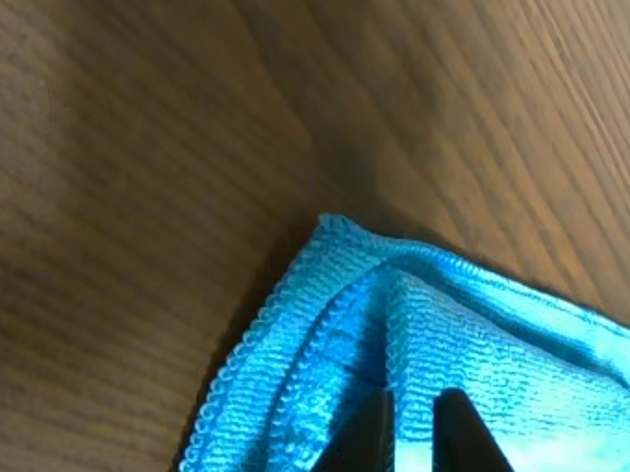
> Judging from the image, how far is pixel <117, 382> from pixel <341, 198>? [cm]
The distance is about 6.6 centimetres.
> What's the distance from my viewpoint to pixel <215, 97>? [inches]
I'd estimate 5.2 inches.
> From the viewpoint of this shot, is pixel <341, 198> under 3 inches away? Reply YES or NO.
NO
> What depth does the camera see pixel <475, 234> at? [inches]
Looks like 7.4 inches.
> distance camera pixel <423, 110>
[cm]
It's roughly 16.7 centimetres from the lens.
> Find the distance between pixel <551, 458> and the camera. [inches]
About 7.7 inches from the camera.
